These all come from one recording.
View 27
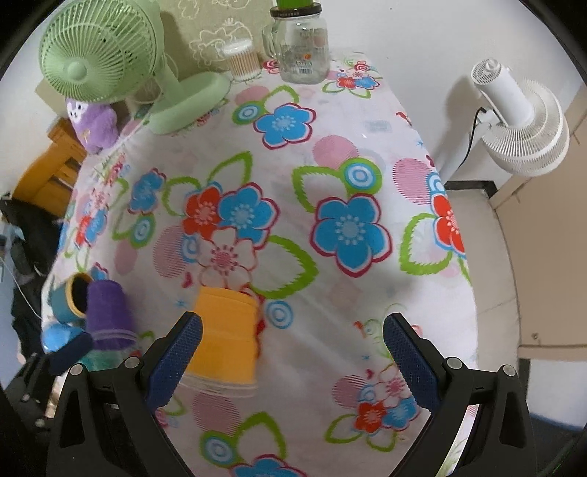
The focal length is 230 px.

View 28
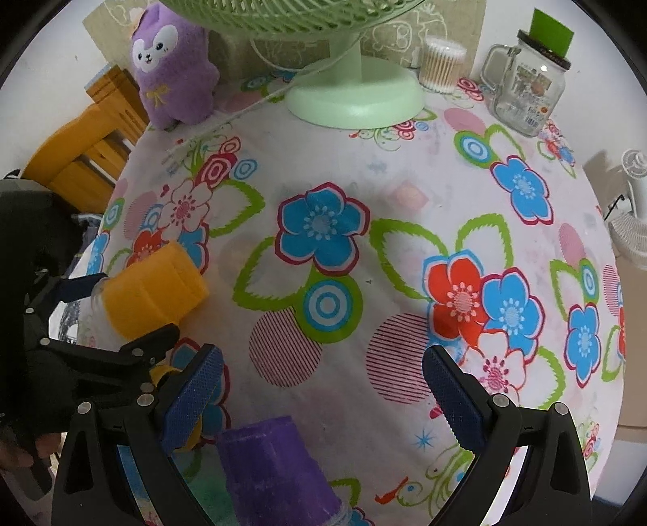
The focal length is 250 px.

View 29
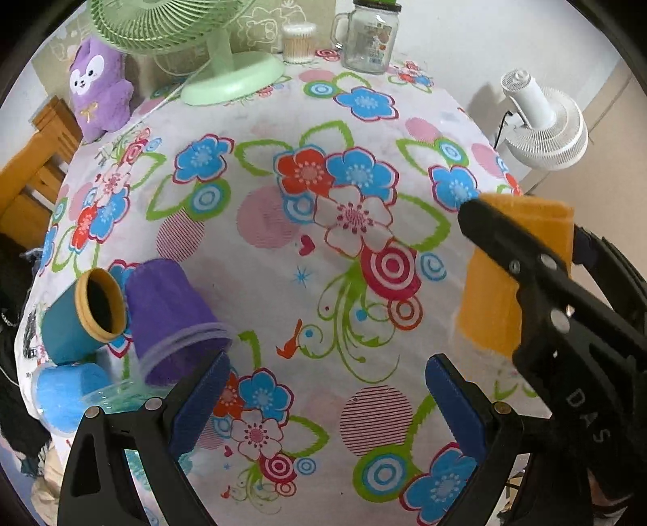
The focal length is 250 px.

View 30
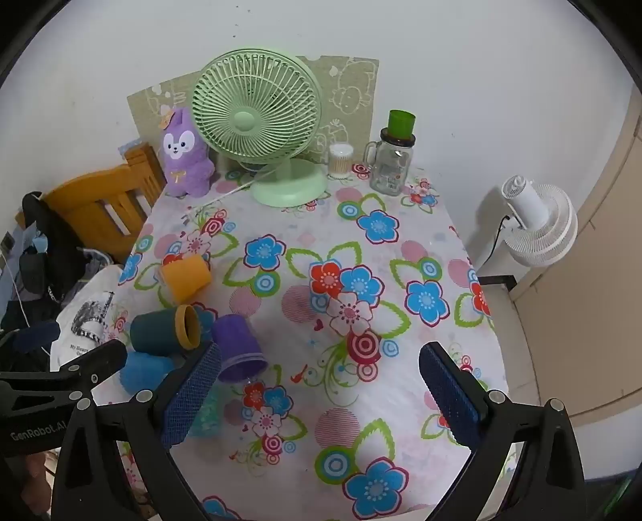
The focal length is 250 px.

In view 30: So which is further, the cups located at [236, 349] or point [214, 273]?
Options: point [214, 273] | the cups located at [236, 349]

point [214, 273]

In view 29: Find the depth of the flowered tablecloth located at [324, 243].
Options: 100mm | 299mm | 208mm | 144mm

208mm

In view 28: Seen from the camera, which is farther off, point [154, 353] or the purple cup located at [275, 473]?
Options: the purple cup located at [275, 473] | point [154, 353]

point [154, 353]

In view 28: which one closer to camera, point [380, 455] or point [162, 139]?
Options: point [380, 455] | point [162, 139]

point [380, 455]

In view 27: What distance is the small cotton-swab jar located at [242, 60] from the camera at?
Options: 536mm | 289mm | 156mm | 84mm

289mm

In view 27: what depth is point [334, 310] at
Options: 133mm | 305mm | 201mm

201mm

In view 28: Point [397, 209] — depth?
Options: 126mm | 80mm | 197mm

197mm

